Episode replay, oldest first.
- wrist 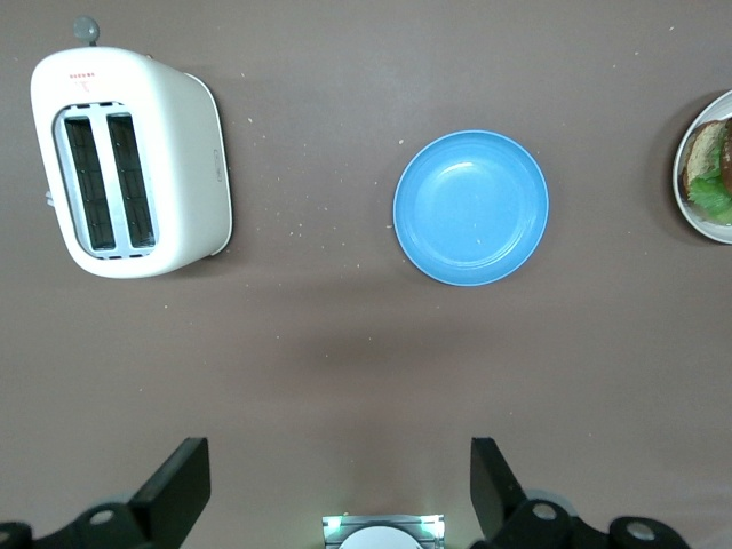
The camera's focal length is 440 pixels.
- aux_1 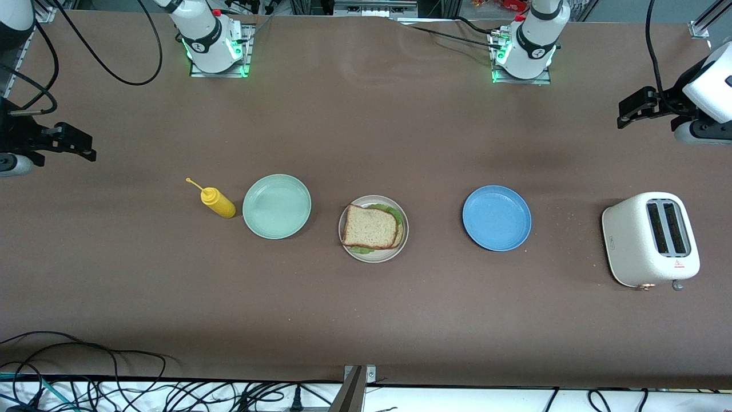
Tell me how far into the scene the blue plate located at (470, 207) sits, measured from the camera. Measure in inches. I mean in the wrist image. 23.0 inches
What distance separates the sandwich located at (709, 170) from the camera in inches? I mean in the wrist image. 21.3 inches
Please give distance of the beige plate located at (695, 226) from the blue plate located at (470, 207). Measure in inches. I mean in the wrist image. 11.3 inches
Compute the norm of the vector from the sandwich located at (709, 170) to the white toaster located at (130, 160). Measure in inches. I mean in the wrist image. 26.5 inches
